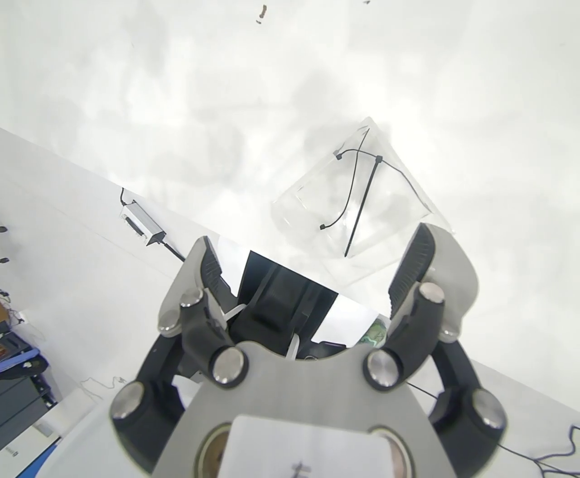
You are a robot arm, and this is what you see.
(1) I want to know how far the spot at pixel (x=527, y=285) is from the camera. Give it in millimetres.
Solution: 166 millimetres.
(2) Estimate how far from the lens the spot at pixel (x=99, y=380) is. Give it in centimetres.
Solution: 265.1 centimetres.
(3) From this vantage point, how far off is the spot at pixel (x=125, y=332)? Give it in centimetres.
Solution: 191.4 centimetres.
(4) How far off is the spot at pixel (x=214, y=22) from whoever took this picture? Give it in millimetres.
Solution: 168 millimetres.
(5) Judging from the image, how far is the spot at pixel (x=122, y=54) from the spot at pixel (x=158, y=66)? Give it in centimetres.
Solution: 4.5 centimetres.
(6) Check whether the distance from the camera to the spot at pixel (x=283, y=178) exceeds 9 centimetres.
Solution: Yes.
